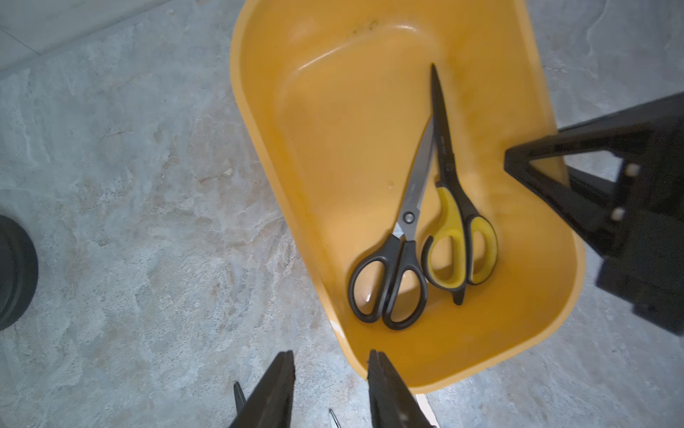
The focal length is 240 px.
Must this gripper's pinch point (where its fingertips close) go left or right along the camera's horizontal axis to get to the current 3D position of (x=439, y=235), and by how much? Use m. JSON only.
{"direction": "right", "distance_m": 0.087}

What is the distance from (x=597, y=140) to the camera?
0.124m

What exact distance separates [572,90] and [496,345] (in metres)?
0.213

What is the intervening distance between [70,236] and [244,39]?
24.8 cm

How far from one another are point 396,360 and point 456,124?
0.611 ft

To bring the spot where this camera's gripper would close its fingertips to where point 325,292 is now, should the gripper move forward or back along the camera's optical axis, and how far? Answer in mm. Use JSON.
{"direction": "forward", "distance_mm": 54}

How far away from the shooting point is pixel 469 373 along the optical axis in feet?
0.514

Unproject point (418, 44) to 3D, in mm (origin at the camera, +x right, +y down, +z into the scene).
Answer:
(71, -140, 205)

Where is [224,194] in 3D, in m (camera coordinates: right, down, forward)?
(-0.104, -0.021, 0.223)

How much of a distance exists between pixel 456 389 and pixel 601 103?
10.37 inches

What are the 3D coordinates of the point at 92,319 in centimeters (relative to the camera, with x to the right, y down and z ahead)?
(-22.9, 8.8, 22.4)

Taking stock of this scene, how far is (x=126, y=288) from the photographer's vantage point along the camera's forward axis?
0.224 m

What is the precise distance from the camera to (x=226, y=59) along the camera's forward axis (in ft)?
0.722

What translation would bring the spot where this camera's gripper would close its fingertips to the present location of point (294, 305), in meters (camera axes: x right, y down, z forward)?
(-0.038, 0.023, 0.122)

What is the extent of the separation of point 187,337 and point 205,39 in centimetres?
25.9

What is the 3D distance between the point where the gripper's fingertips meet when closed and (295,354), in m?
0.141

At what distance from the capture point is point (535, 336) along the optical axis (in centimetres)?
15.8

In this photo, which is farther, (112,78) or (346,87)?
(112,78)

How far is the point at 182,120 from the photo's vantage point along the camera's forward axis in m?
0.225

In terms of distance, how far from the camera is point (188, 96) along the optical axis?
223 mm

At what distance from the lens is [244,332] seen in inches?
8.60

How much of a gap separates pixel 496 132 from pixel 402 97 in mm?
78

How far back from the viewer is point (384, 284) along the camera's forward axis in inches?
8.05
